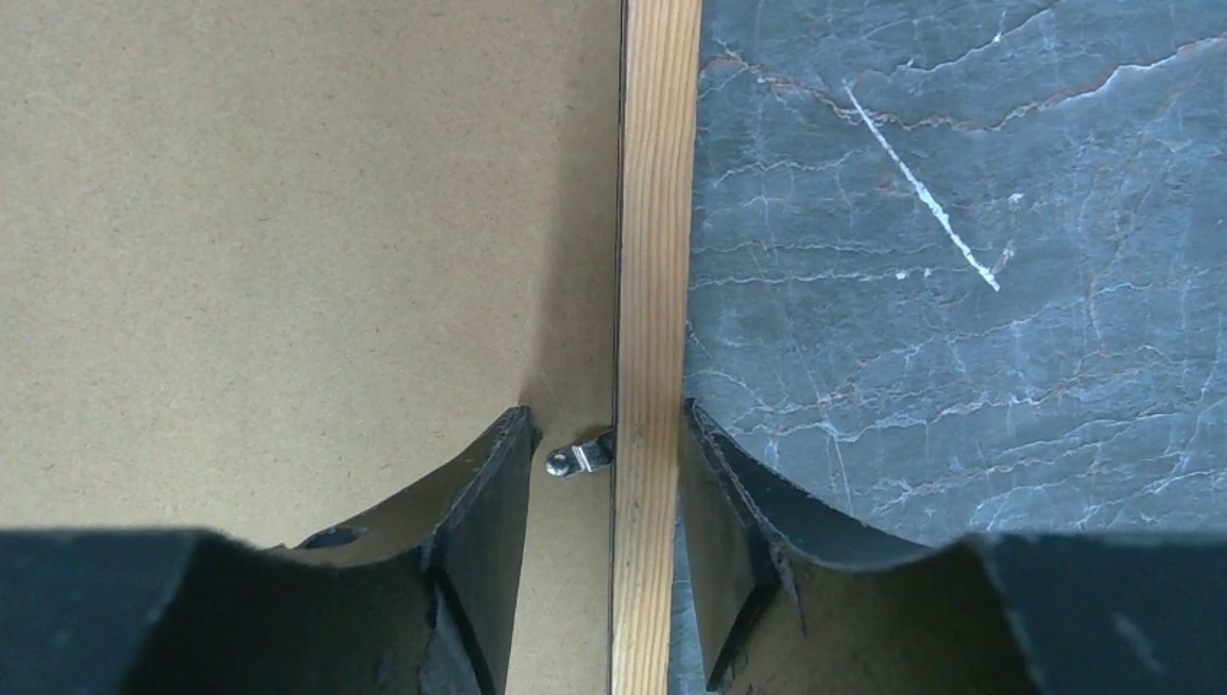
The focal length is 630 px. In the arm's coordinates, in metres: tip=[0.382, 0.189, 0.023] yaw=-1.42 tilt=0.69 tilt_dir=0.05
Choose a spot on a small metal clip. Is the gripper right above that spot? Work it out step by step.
Small metal clip: at (576, 461)
Going straight down, the gripper lands at: (600, 404)
Gap right in the image: about -0.006 m
Gap up in the image: about -0.014 m
Image right, in the arm's axes = (cos(yaw), sin(yaw)) = (cos(-1.42), sin(-1.42)) = (0.150, -0.989)
Image up, in the arm's axes = (-sin(yaw), cos(yaw)) = (0.989, 0.150)
Move = gap right * image right + gap up * image up = -0.006 * (0.150, -0.989) + (-0.014) * (0.989, 0.150) = (-0.015, 0.004) m
Goal = tip + move = (0.382, 0.189) + (-0.015, 0.004) = (0.367, 0.193) m
Length of the move = sqrt((-0.015)^2 + 0.004^2) = 0.016 m
Lined up (within 0.02 m)? 0.016 < 0.02, so yes
